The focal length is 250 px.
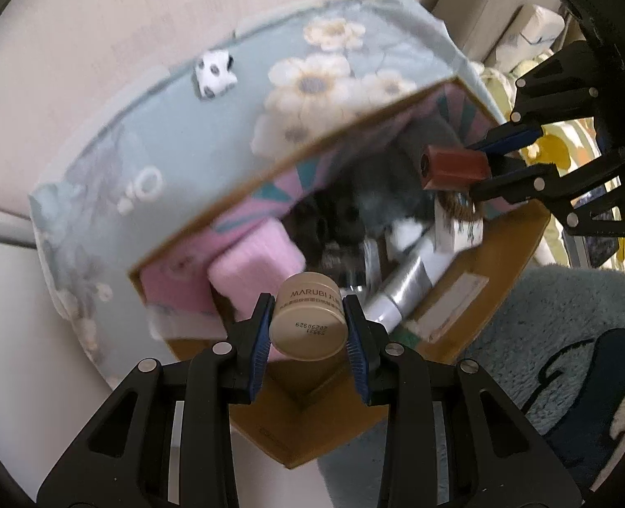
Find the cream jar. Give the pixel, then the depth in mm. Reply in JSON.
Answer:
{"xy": [308, 319], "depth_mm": 104}

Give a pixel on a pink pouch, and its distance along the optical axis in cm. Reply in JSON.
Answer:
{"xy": [252, 269], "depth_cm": 18.8}

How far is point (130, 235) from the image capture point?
22.7cm

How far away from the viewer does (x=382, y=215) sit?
213mm

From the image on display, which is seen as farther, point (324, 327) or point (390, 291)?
point (390, 291)

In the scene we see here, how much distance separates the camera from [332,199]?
8.61 inches

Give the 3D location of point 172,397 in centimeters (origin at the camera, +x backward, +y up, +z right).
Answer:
(-6.6, -4.8, -4.7)

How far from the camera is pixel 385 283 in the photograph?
21.8 cm

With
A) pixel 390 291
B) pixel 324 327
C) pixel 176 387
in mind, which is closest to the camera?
pixel 176 387

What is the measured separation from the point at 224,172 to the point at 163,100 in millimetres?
165

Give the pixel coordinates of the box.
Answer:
(465, 298)

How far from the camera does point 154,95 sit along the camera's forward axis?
0.26 meters

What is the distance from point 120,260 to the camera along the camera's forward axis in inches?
8.72

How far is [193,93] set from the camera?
26.8 centimetres

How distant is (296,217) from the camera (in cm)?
22.5

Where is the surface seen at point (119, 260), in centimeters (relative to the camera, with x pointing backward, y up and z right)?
(-22.1, -0.6, -21.4)

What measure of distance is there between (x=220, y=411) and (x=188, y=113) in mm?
333

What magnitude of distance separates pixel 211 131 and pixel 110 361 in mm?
300

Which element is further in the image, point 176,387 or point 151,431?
point 176,387

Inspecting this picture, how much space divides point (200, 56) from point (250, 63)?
0.07 meters

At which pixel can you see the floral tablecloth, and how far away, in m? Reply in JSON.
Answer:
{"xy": [152, 149], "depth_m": 0.244}
